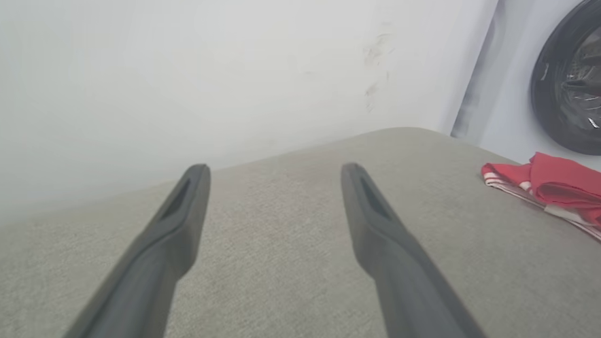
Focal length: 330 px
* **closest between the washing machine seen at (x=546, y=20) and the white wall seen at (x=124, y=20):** The white wall.
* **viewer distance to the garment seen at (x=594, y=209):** 362 mm.
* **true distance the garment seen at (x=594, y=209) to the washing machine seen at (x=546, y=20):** 776 mm.
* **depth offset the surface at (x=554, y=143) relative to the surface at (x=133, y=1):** 631 mm.
